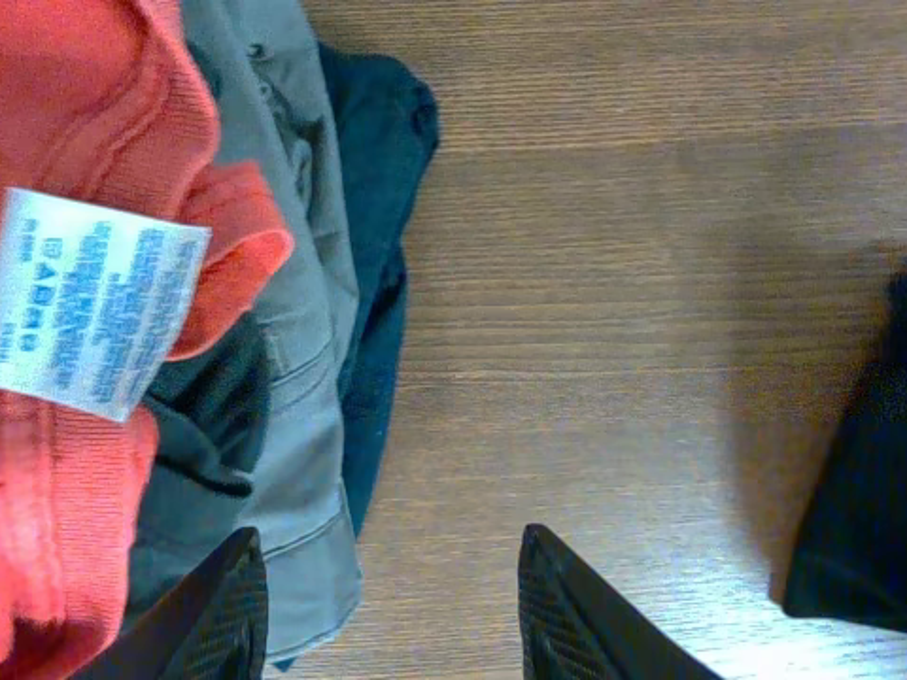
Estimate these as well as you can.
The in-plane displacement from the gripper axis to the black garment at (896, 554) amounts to 0.22 meters right and 0.13 meters down.
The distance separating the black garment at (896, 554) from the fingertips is 0.29 meters.
